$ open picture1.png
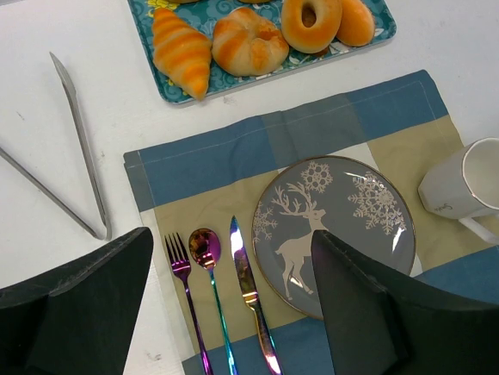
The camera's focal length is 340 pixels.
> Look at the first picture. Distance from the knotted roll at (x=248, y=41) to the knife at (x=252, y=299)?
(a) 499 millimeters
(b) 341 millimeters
(b) 341 millimeters
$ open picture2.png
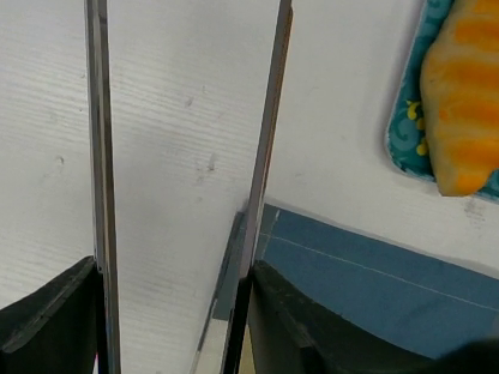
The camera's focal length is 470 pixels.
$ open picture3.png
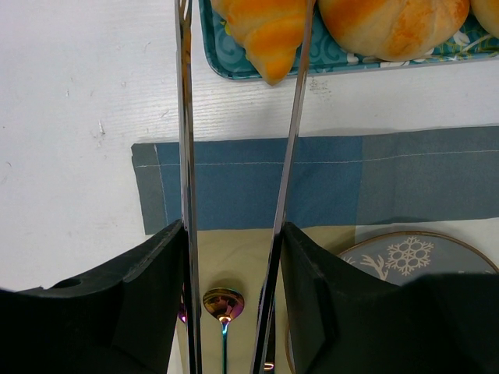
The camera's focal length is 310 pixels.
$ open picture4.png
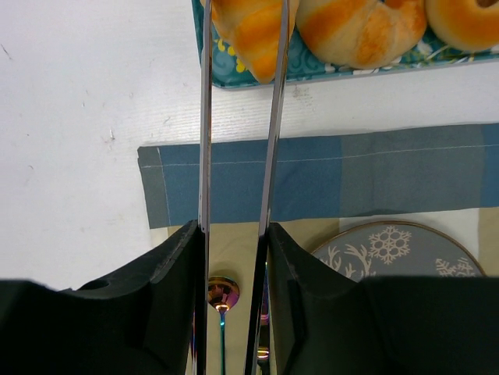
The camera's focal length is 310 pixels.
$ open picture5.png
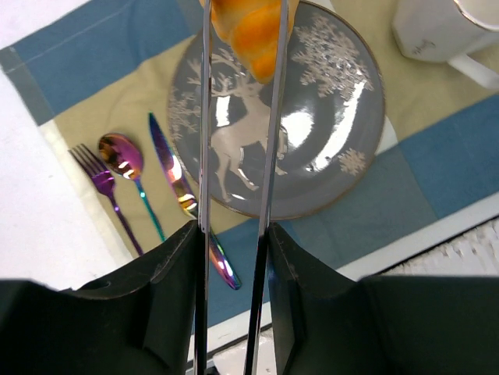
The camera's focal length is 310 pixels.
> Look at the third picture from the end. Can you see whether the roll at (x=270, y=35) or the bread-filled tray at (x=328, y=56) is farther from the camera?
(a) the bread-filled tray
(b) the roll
(a) the bread-filled tray
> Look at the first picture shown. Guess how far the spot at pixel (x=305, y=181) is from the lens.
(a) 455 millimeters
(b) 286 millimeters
(a) 455 millimeters
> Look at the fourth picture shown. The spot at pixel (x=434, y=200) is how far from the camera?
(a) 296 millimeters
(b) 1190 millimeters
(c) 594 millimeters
(a) 296 millimeters
